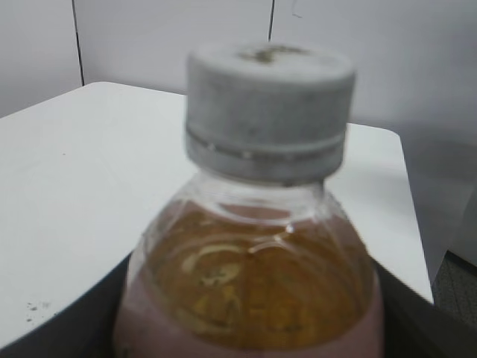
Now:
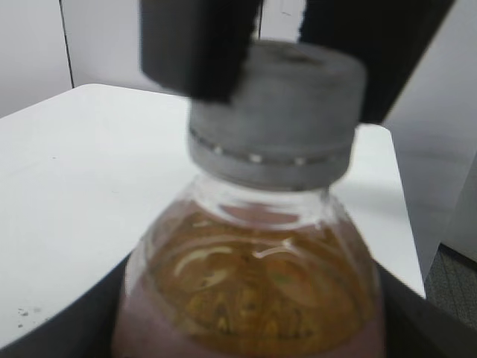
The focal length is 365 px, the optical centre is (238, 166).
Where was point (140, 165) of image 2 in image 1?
[149, 163]
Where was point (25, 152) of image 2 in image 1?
[35, 148]
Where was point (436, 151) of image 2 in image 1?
[446, 157]
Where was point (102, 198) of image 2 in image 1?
[111, 196]
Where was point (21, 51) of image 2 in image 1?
[33, 48]
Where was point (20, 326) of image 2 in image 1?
[29, 320]
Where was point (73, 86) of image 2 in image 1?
[83, 85]
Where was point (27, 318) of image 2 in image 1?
[36, 312]
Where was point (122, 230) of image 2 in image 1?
[131, 227]
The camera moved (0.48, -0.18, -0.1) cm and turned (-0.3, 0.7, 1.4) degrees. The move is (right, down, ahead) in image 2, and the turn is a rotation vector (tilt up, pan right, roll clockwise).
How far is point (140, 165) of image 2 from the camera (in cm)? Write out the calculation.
Match in image 1: (149, 163)
Lens distortion: small
Without the rotation = (149, 163) rotated by (0.3, -0.7, -1.4) degrees = (144, 163)
Parallax in x = 144 − 140 = 4 px, too small to triangulate
Depth ≈ 46.0 cm
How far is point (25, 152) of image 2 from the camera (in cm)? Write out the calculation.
Match in image 1: (35, 148)
Lens distortion: small
Without the rotation = (35, 148) rotated by (0.3, -0.7, -1.4) degrees = (29, 151)
Parallax in x = 29 − 25 = 4 px, too small to triangulate
Depth ≈ 47.5 cm
